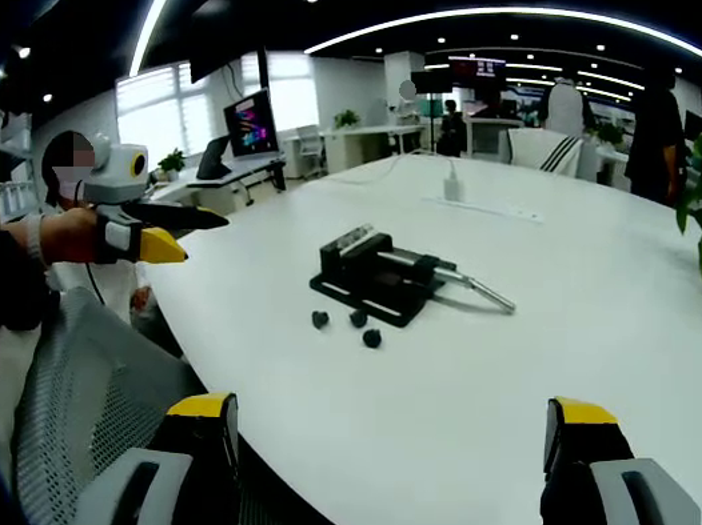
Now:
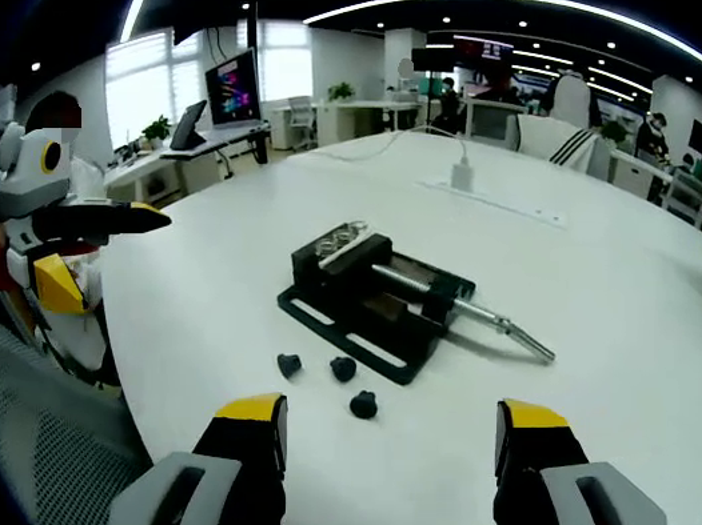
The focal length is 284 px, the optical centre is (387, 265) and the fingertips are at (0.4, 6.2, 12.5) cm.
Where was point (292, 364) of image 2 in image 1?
[323, 318]
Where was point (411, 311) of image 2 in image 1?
[406, 282]
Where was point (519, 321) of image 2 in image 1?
[486, 282]
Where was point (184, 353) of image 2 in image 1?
[237, 320]
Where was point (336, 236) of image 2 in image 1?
[352, 235]
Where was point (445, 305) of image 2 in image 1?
[428, 273]
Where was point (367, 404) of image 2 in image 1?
[373, 334]
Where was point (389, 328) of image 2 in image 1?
[390, 293]
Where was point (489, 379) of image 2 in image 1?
[465, 324]
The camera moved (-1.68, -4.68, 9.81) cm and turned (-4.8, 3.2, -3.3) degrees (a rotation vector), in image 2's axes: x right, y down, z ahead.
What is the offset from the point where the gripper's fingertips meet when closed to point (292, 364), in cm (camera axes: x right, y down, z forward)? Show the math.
Same point in image 1: (323, 318)
Lens distortion: too large to triangulate
Depth ≈ 19.1 cm
Right of the camera ≈ -6.9 cm
Down from the camera ≈ 7.2 cm
From the fingertips = (right, down, depth) - fingertips = (-6.9, 7.2, 19.1) - (0.4, 6.2, 12.5) = (-7.3, 1.0, 6.6) cm
Would closing now pinch that exact spot? no
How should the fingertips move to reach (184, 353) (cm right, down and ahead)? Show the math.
Same point in image 1: (237, 320)
Lens distortion: too large to triangulate
Depth ≈ 19.9 cm
Right of the camera ≈ -18.3 cm
Down from the camera ≈ 8.0 cm
From the fingertips = (right, down, depth) - fingertips = (-18.3, 8.0, 19.9) - (0.4, 6.2, 12.5) = (-18.7, 1.8, 7.4) cm
Would closing now pinch that exact spot? no
